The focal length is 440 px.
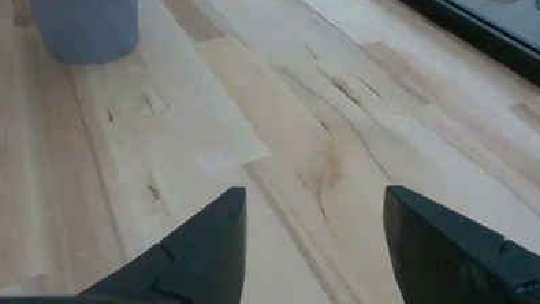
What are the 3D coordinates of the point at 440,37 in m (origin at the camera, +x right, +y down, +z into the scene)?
(0.156, -0.104, 0.396)

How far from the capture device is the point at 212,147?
27.8 centimetres

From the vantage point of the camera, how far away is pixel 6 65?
335 millimetres

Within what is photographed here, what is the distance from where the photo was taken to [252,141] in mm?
283

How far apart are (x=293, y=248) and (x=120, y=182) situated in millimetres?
105

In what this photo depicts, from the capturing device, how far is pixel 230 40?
376 mm

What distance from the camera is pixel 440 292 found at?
3.09 inches

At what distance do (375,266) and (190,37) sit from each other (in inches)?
9.86

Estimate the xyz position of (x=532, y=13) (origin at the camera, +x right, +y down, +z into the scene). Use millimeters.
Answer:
(1482, -783, 2428)

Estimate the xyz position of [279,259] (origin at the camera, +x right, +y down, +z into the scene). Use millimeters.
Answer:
(5, 53, 222)

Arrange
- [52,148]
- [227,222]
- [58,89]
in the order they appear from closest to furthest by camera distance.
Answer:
[227,222]
[52,148]
[58,89]

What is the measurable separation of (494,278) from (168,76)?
0.301 m

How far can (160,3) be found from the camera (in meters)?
0.424

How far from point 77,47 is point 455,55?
1.009 ft

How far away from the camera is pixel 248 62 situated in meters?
0.351

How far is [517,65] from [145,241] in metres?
0.317

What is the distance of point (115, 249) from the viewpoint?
22.1cm

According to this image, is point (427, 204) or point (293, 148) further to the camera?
point (293, 148)

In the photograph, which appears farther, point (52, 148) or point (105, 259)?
point (52, 148)

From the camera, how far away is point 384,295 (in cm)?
21.0

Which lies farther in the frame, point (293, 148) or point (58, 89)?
point (58, 89)

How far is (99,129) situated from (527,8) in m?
2.819

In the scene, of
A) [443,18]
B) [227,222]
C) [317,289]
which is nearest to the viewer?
[227,222]
